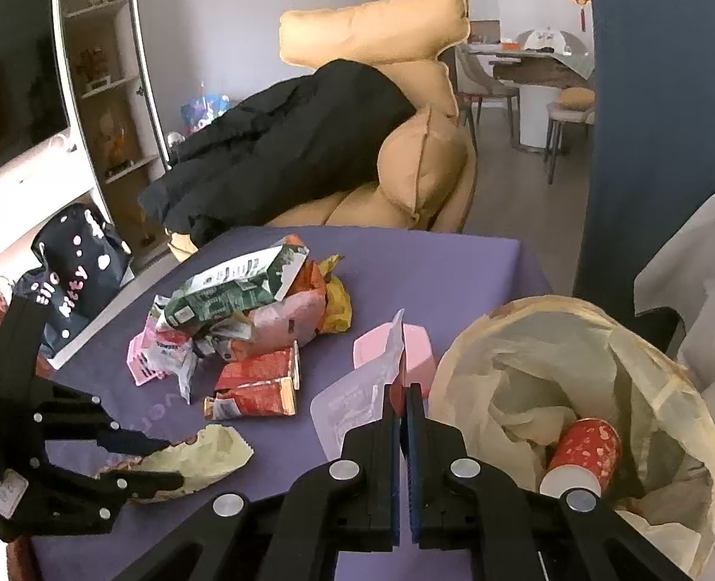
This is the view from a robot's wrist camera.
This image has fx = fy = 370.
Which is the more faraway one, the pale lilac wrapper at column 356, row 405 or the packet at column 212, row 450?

the packet

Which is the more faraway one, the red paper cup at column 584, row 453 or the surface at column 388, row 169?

the surface at column 388, row 169

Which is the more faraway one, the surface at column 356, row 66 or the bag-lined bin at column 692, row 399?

the surface at column 356, row 66

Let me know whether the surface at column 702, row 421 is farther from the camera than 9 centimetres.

yes

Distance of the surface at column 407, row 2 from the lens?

87.9 centimetres

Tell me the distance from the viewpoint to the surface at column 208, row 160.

79.5 centimetres

